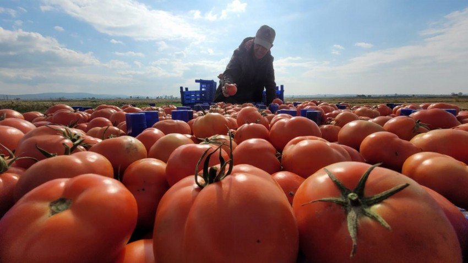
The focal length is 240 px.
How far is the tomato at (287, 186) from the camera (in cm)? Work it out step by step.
Endpoints: (271, 175), (297, 189)
Real size ≈ 3.3 cm
Apparent size = √((297 - 271)² + (189 - 175)²) = 30 px
Depth = focal length × real size / apparent size = 240 × 3.3 / 30 = 26.4 cm
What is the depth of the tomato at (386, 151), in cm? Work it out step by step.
Endpoints: (366, 136), (421, 151)
Real size ≈ 8.3 cm
Apparent size = √((421 - 366)² + (151 - 136)²) = 57 px
Depth = focal length × real size / apparent size = 240 × 8.3 / 57 = 34.9 cm
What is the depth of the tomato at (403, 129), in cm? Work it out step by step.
Endpoints: (390, 119), (428, 131)
Real size ≈ 7.7 cm
Apparent size = √((428 - 390)² + (131 - 119)²) = 40 px
Depth = focal length × real size / apparent size = 240 × 7.7 / 40 = 46.2 cm
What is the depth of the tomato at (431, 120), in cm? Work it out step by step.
Endpoints: (409, 115), (459, 123)
Real size ≈ 11.2 cm
Apparent size = √((459 - 409)² + (123 - 115)²) = 51 px
Depth = focal length × real size / apparent size = 240 × 11.2 / 51 = 52.7 cm
